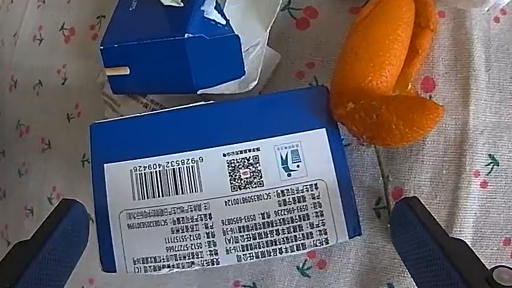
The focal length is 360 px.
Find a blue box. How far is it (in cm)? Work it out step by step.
Pixel: (222, 184)
Edge pixels: (208, 103), (233, 264)
Size in the image = √((233 − 208)² + (264 − 103)²) = 163 px
True size ≈ 5.7 cm
Depth = focal length × true size ÷ size in the image = 360 × 5.7 ÷ 163 = 12.6 cm
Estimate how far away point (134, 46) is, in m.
0.145
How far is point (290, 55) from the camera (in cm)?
16.0
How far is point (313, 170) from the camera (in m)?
0.120
